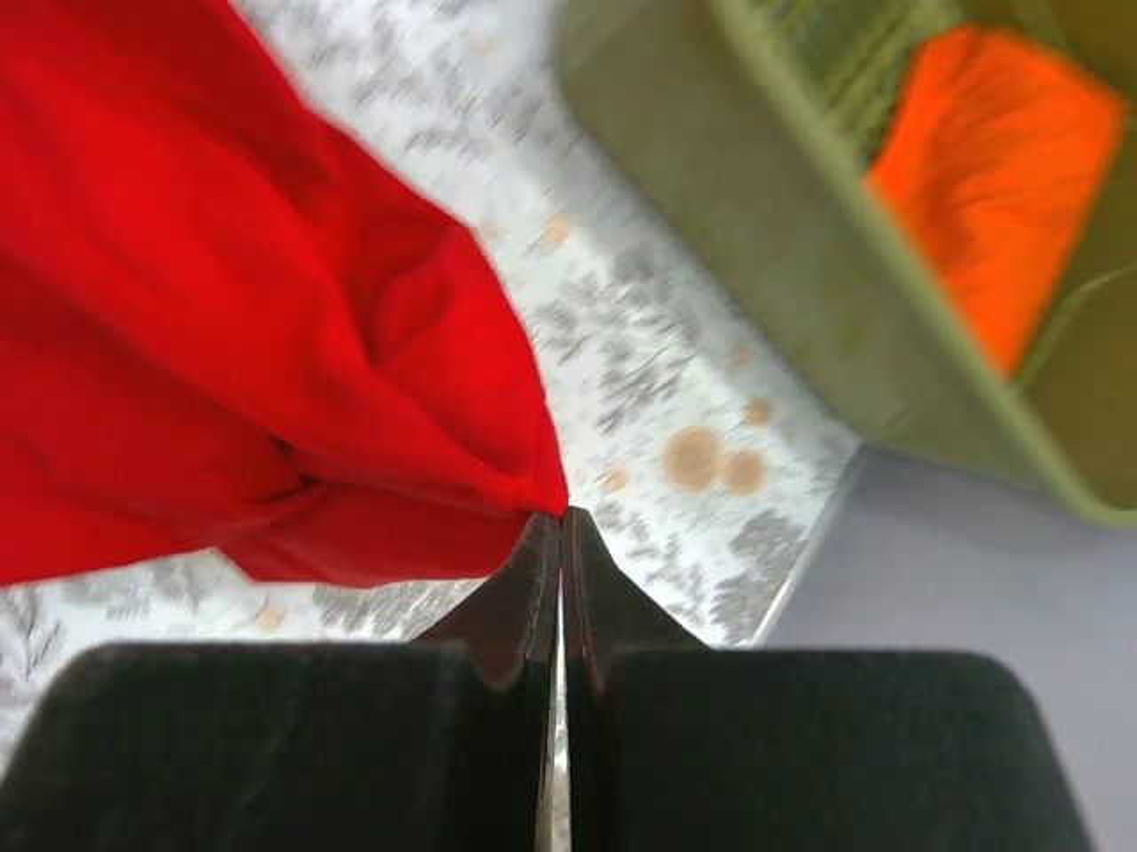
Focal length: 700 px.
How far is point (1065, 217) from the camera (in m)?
0.411
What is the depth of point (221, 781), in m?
0.031
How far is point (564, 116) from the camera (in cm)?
36.3
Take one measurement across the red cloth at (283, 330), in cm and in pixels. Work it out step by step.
Real span ≈ 19.7 cm
Edges: (283, 77), (283, 579)
Span in the image = 579 - 77 = 502 px
